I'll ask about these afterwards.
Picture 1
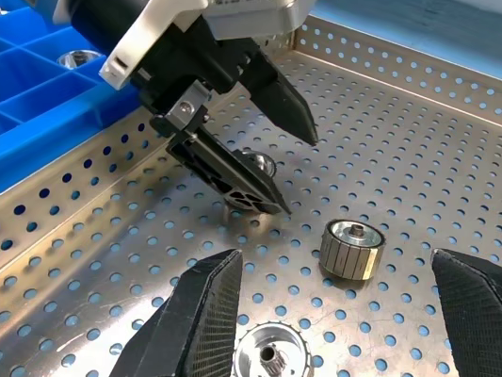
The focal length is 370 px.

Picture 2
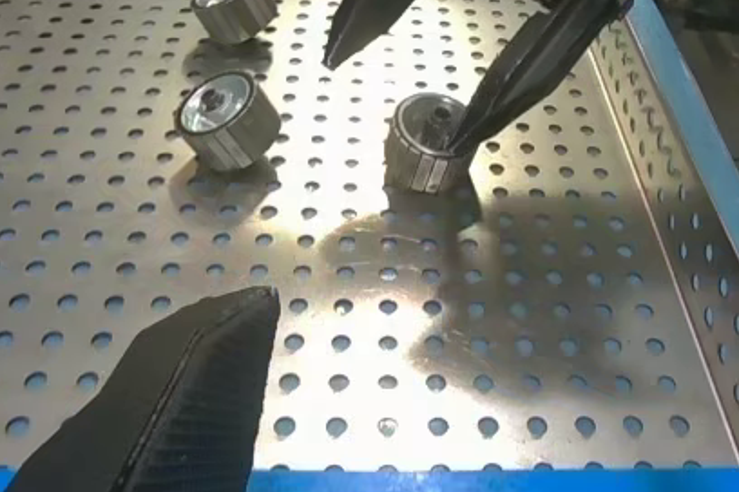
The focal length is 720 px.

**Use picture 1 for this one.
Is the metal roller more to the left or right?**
right

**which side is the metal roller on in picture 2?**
left

